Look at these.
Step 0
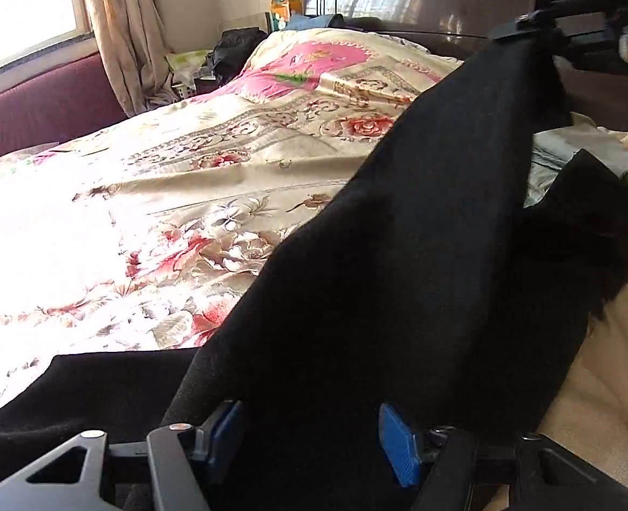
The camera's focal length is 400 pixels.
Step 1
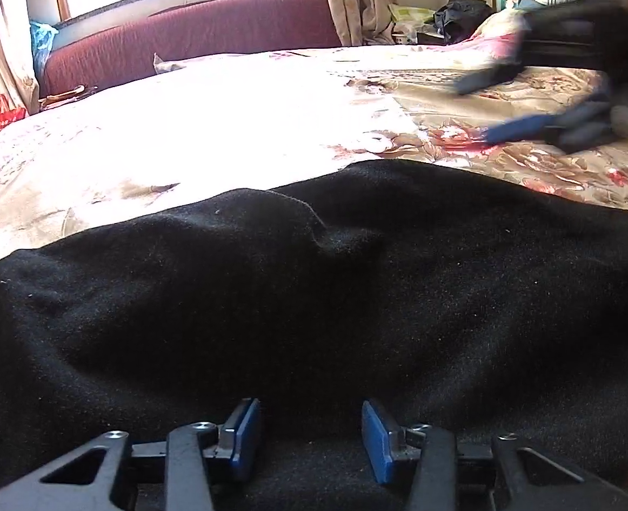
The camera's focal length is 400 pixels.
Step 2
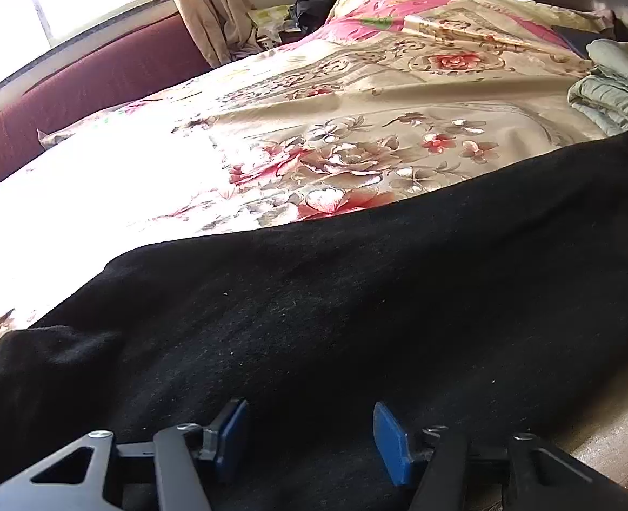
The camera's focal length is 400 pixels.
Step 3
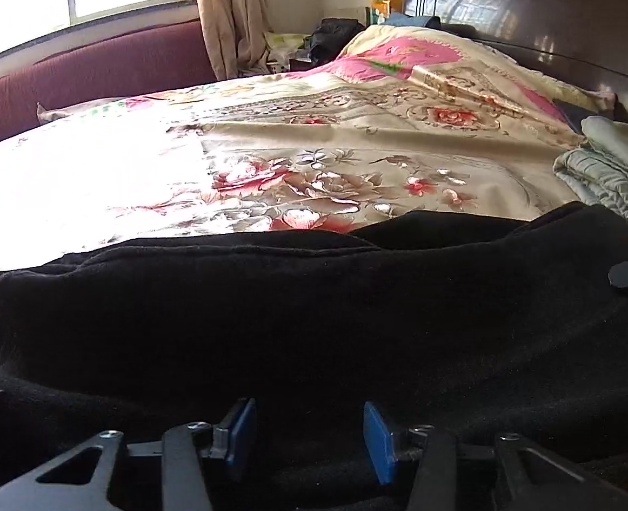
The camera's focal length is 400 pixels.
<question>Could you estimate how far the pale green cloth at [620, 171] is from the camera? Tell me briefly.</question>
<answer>Somewhere near 376 mm.</answer>
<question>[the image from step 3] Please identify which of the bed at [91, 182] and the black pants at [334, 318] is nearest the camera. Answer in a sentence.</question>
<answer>The black pants are the nearer one.</answer>
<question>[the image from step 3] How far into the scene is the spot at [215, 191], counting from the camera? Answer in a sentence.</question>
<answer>The camera is 433 mm from the spot at [215, 191].</answer>
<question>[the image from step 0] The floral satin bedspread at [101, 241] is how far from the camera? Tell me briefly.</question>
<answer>447 mm or so.</answer>
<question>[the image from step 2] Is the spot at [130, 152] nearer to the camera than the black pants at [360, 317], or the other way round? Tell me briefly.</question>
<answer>Looks like the black pants at [360, 317].</answer>
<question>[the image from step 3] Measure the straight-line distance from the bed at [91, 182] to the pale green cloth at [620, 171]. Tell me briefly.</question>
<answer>Somewhere around 681 mm.</answer>
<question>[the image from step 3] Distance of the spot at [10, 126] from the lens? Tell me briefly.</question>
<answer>1632 mm from the camera.</answer>
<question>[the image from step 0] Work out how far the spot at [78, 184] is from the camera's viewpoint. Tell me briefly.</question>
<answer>Depth: 635 mm.</answer>
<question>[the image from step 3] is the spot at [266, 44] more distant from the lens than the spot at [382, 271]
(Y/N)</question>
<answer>Y.</answer>
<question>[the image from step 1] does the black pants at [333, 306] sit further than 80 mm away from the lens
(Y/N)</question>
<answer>Y.</answer>
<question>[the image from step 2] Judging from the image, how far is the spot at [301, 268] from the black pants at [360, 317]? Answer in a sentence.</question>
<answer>I get 51 mm.</answer>
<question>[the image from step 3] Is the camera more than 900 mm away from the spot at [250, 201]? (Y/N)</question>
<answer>N.</answer>
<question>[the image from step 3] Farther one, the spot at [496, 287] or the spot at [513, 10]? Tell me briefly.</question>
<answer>Farther: the spot at [513, 10]</answer>
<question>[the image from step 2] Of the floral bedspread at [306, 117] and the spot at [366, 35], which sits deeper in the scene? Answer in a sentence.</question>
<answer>It's the spot at [366, 35].</answer>
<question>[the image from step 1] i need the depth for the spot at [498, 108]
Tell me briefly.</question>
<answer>Close to 568 mm.</answer>
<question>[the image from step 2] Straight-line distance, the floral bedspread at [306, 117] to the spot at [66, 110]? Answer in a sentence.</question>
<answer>My estimate is 1879 mm.</answer>
